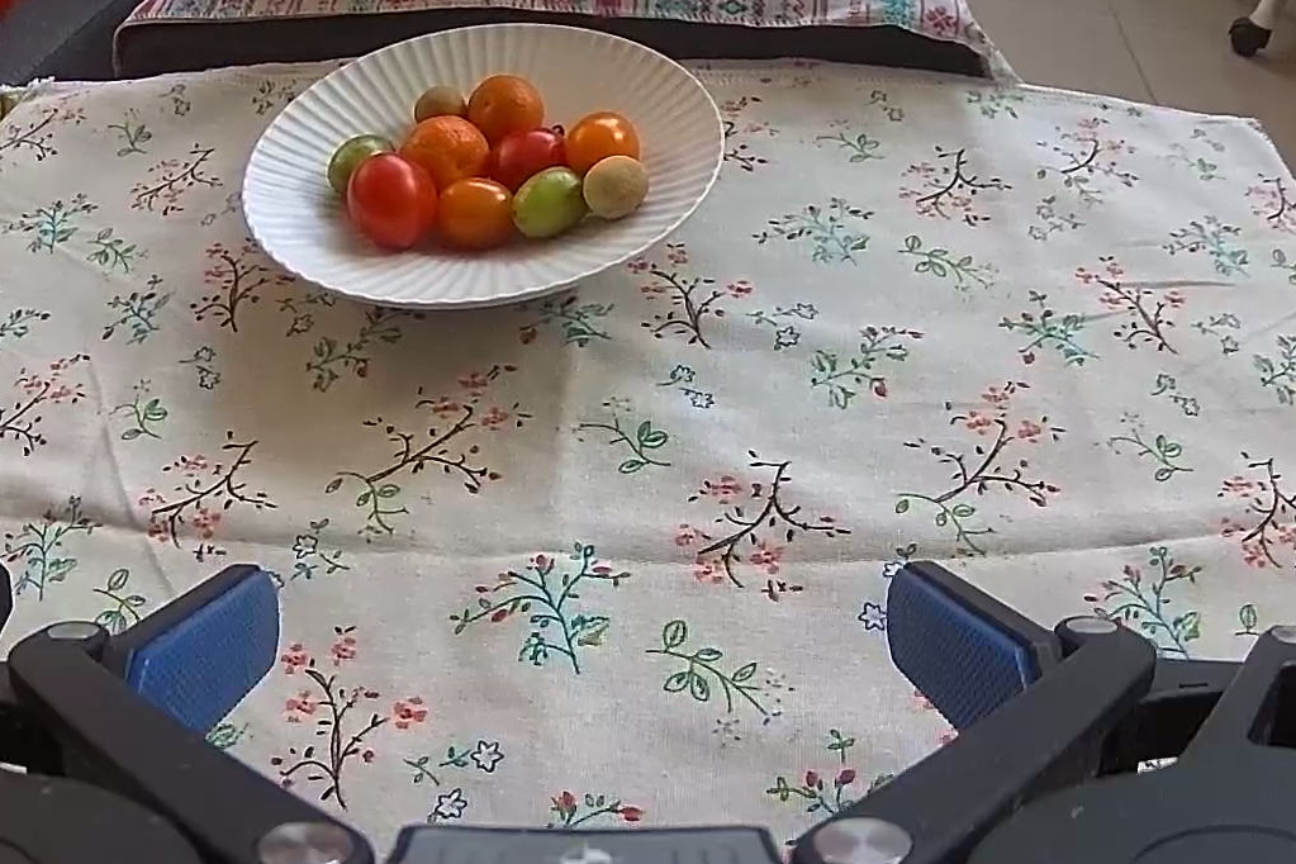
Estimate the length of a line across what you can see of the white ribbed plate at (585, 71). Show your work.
Actual span ~ 21.3 cm
Opposite edges: (243, 189), (722, 142)
Apparent span = sqrt((722 - 243)**2 + (189 - 142)**2) = 481 px
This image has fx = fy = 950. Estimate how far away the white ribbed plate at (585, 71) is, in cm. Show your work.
Depth = focal length * actual span / apparent span = 950 * 21.3 / 481 = 42.1 cm
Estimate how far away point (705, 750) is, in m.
0.26
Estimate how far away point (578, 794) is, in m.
0.25
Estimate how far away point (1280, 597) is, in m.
0.26
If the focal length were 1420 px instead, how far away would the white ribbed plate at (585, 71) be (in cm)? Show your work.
Depth = focal length * actual span / apparent span = 1420 * 21.3 / 481 = 62.9 cm
